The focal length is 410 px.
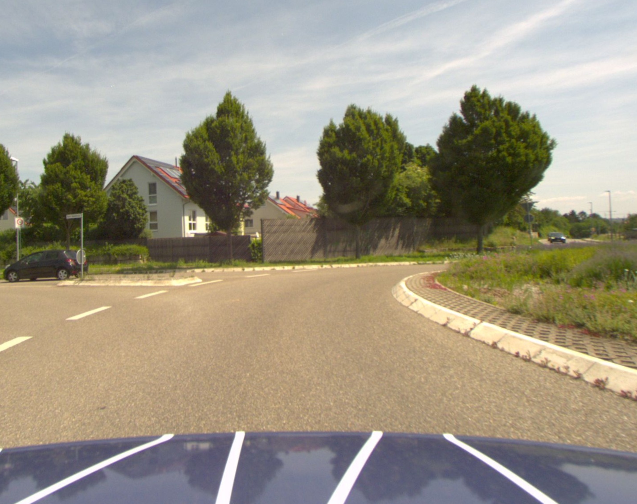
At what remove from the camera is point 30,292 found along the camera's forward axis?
13.2 m

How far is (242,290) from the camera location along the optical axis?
39.8 feet

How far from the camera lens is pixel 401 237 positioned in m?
33.8

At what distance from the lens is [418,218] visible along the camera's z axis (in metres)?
35.3

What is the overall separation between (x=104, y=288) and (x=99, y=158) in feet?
41.6

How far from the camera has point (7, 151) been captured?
894 inches

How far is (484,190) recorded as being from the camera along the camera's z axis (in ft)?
88.6

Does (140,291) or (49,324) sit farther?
(140,291)

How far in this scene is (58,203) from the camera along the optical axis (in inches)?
842

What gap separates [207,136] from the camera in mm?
20087

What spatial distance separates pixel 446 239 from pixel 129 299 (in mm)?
30297

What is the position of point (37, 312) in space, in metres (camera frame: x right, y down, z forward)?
(-6.80, 1.50, 8.82)

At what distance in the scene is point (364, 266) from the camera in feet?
74.0

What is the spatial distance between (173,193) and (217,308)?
30.5m

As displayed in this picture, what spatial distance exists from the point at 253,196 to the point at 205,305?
1237 centimetres

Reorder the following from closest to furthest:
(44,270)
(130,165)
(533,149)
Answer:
(44,270)
(533,149)
(130,165)

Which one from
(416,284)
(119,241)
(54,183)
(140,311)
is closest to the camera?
(140,311)

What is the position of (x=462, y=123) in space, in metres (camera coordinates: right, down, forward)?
(8.85, -8.25, 27.81)

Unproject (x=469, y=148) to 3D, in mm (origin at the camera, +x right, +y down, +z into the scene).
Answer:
(9036, -6481, 27203)

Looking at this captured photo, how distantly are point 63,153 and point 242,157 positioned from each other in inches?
449

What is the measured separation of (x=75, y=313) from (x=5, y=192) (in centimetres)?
1981

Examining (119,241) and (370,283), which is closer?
(370,283)

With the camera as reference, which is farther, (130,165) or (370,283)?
(130,165)
